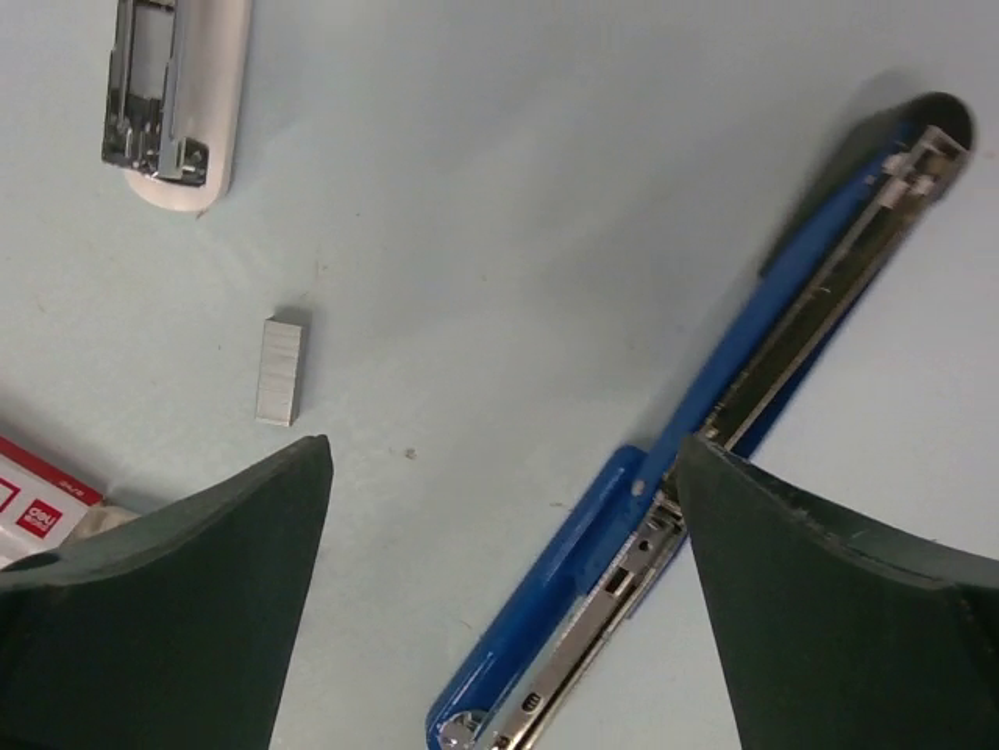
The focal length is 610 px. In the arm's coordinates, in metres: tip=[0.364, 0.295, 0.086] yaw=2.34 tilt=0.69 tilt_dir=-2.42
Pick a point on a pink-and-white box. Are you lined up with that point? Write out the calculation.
Pink-and-white box: pixel (42, 503)
Where the gripper would land if lowered vertically: (496, 390)
Gap right in the picture ≈ -0.154 m
Gap up in the picture ≈ -0.034 m
Picture right, in the arm's axes = (cos(yaw), sin(yaw)) = (cos(2.34), sin(2.34)) = (-0.696, 0.718)
Picture up, in the arm's axes = (-sin(yaw), cos(yaw)) = (-0.718, -0.696)
Move = gap right · picture right + gap up · picture up = -0.154 · (-0.696, 0.718) + (-0.034) · (-0.718, -0.696) = (0.132, -0.087) m
Target = tip + move = (0.364, 0.295) + (0.132, -0.087) = (0.496, 0.208) m
Distance to move = √(0.132² + (-0.087)²) = 0.158 m
Lined up (within 0.02 m)? 0.158 ≥ 0.02, so no
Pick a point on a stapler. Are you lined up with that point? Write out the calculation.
Stapler: pixel (896, 164)
Where the gripper would land if lowered vertically: (496, 390)
Gap right in the picture ≈ 0.115 m
Gap up in the picture ≈ 0.071 m
Picture right, in the arm's axes = (cos(yaw), sin(yaw)) = (cos(2.34), sin(2.34)) = (-0.696, 0.718)
Picture up, in the arm's axes = (-sin(yaw), cos(yaw)) = (-0.718, -0.696)
Move = gap right · picture right + gap up · picture up = 0.115 · (-0.696, 0.718) + 0.071 · (-0.718, -0.696) = (-0.131, 0.033) m
Target = tip + move = (0.364, 0.295) + (-0.131, 0.033) = (0.233, 0.328) m
Distance to move = √((-0.131)² + 0.033²) = 0.135 m
Lined up (within 0.02 m)? 0.135 ≥ 0.02, so no
